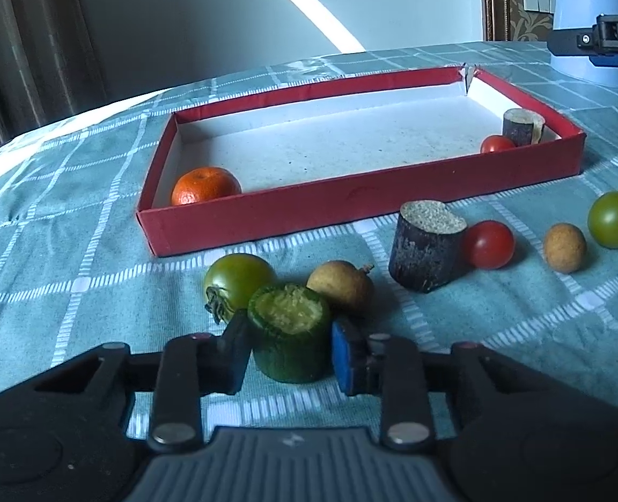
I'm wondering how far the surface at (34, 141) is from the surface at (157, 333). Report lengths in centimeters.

around 52.2 centimeters

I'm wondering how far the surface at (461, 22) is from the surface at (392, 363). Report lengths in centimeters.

around 118.9 centimeters

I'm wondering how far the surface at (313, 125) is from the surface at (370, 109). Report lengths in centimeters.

around 6.6 centimeters

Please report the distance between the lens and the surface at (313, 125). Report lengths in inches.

around 14.2 inches

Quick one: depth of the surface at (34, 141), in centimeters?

around 50.3 centimeters

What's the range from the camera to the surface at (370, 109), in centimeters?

around 37.9 centimeters

